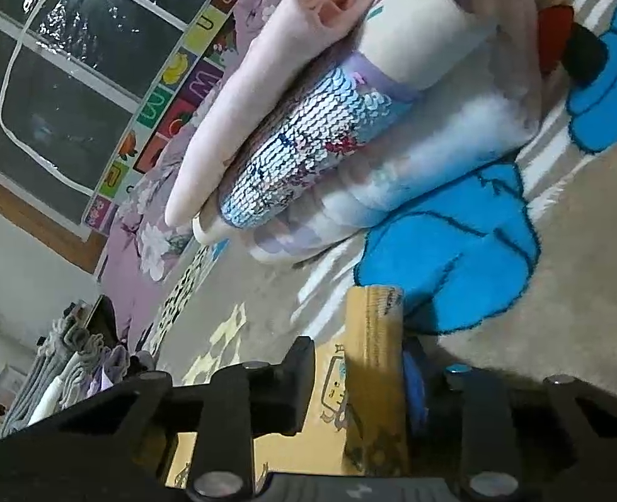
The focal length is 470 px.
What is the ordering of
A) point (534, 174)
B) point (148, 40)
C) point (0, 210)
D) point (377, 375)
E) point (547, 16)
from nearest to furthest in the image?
point (377, 375)
point (534, 174)
point (547, 16)
point (148, 40)
point (0, 210)

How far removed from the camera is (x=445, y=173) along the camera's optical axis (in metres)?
0.181

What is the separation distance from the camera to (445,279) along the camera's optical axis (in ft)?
0.507

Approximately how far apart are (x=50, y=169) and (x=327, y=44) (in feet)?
6.472

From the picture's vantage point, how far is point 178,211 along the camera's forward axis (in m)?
0.259

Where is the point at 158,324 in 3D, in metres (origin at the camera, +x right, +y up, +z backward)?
(-0.335, -0.163, -1.001)

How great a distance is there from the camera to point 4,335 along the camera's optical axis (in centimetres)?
215.8

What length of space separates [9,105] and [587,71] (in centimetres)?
209.9

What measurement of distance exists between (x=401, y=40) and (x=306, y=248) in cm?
15.6

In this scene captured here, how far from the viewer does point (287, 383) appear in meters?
0.098

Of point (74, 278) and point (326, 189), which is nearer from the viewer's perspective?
point (326, 189)

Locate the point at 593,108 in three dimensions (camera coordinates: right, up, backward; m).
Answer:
(0.093, 0.047, -0.129)

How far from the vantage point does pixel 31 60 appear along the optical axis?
1.553 m

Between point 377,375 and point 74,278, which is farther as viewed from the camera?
point 74,278

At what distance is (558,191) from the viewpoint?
125 millimetres

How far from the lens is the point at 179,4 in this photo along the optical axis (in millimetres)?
1502

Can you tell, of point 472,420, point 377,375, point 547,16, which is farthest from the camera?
point 547,16

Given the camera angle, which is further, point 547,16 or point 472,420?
point 547,16

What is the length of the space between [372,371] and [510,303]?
0.147ft

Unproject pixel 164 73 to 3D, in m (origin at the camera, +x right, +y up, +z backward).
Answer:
(-0.538, 0.641, -1.582)

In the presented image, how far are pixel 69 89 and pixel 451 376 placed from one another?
76.07 inches

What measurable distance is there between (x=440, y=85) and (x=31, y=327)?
8.369 feet

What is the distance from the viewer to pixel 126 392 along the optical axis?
3.29 inches
